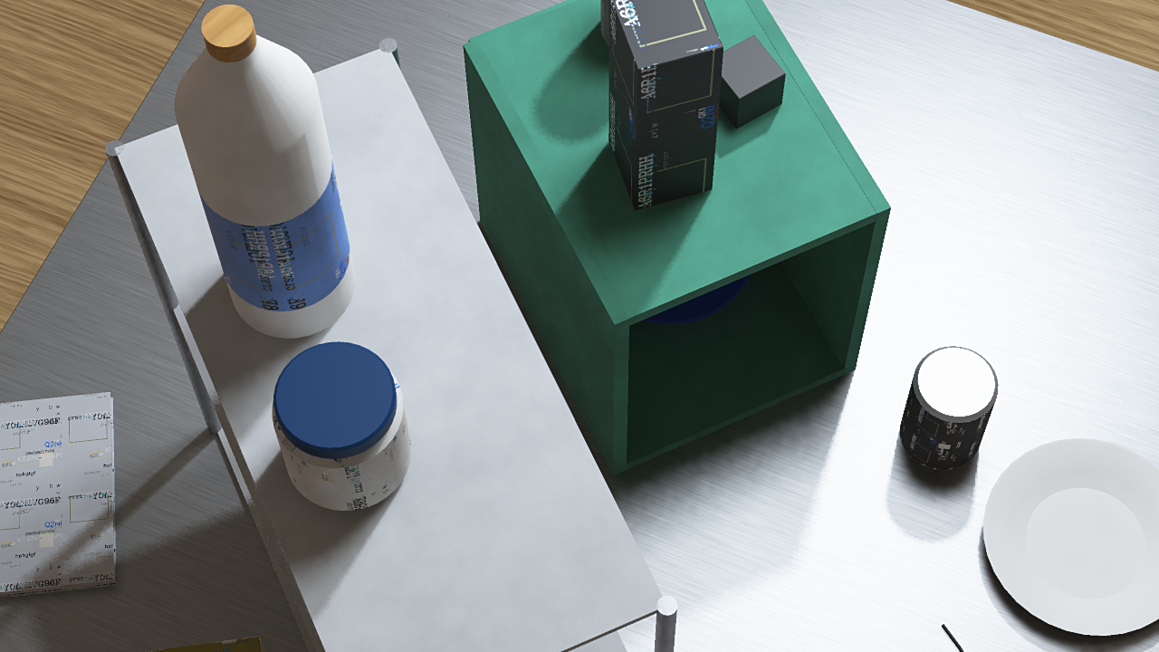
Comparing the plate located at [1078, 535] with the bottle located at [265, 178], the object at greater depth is the plate.
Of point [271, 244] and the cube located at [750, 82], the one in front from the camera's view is point [271, 244].
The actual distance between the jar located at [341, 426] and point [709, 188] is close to 0.51 m.
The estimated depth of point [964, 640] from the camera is 1.97 m.
